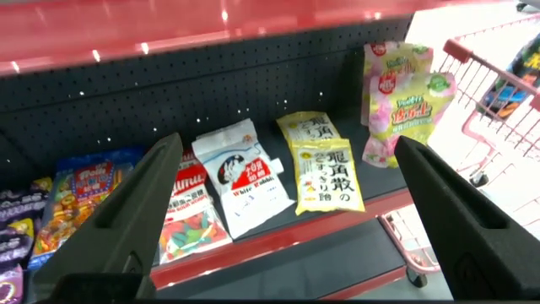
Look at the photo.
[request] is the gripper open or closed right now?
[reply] The gripper is open, with its two dark fingers spread wide apart.
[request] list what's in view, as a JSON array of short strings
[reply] ["purple snack bags", "blue and orange snack bag", "red and white candy bag", "white bag with red label", "yellow bags with black Asian characters", "green and pink candy bags", "black shelf with red edge", "red shopping cart", "black gripper fingers"]
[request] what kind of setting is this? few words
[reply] store-style shelf display
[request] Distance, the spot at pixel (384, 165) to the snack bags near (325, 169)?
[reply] 14 centimetres.
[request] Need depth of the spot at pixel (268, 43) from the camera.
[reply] 57 centimetres.
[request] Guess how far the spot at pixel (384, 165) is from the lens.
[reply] 61 centimetres.
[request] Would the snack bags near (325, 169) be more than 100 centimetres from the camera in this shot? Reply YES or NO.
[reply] NO.
